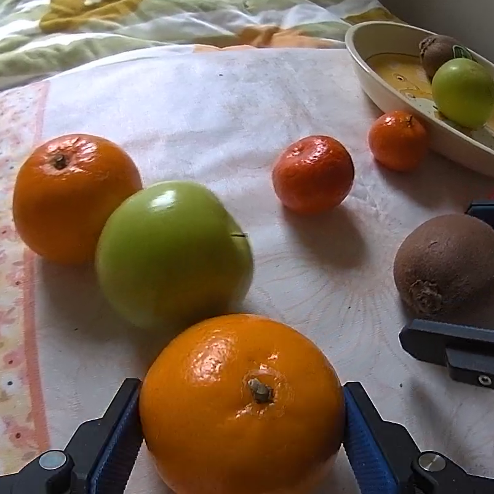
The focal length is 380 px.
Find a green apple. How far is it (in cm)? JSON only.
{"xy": [171, 254], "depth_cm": 11.3}
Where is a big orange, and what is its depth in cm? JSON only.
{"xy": [240, 402], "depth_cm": 8.6}
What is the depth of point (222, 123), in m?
0.211
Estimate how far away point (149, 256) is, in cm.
11.2
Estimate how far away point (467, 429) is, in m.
0.136
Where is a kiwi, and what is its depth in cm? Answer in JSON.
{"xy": [448, 268], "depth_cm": 13.5}
